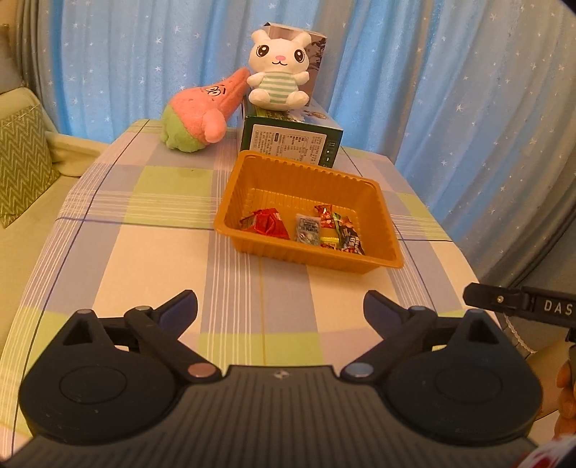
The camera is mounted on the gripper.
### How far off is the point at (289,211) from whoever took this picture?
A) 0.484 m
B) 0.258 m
A

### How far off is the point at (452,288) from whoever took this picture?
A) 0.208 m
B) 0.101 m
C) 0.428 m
C

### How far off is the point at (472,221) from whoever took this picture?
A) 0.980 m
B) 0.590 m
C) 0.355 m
A

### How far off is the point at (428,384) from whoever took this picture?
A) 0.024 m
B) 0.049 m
B

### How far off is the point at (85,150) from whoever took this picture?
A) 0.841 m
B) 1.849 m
A

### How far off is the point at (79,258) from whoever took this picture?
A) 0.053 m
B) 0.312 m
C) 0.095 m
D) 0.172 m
B

